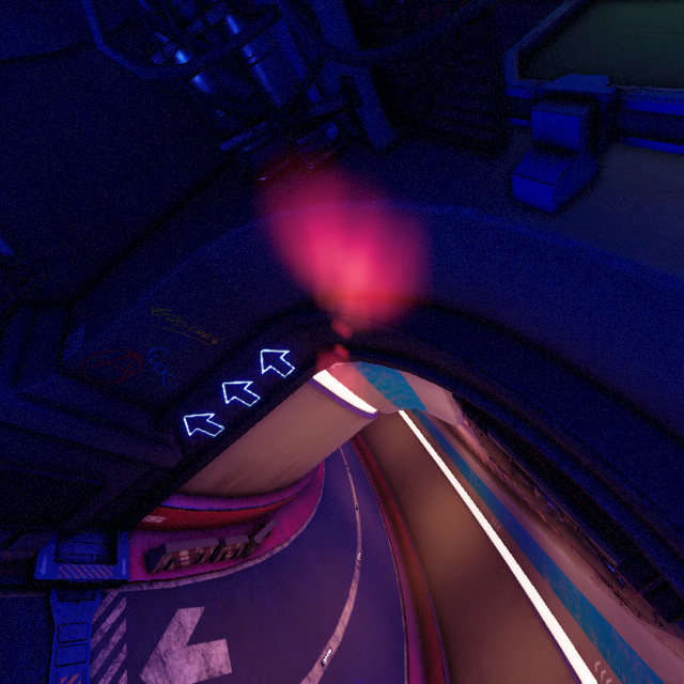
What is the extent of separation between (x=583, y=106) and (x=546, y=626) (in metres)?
25.4

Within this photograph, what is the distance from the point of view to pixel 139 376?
325 inches

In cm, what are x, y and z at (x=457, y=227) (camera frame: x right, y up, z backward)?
(148, 147, -437)

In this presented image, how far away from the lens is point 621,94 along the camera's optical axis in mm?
2740

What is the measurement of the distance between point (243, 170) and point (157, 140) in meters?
2.14

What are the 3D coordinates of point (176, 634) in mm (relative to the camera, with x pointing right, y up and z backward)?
(-5047, -8934, -10453)

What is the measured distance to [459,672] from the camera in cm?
1998

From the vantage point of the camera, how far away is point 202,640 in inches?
432

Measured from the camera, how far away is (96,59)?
6.97 m

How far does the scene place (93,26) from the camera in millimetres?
1945

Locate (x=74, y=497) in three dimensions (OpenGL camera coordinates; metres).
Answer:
(-7.00, -4.06, -8.94)

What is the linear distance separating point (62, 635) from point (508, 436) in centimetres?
1145

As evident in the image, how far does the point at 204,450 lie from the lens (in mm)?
10664

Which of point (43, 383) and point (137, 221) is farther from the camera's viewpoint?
point (137, 221)

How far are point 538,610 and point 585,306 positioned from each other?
981 inches

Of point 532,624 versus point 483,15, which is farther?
point 532,624

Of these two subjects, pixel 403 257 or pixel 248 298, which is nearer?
pixel 403 257

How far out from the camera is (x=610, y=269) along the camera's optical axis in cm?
304

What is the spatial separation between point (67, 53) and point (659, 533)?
43.7ft

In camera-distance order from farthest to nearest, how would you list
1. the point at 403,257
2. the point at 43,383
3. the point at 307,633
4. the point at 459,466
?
the point at 459,466 → the point at 307,633 → the point at 43,383 → the point at 403,257

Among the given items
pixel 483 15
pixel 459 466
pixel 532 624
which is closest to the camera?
pixel 483 15

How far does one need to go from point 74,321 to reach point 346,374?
7.88 m

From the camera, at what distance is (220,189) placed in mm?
8273
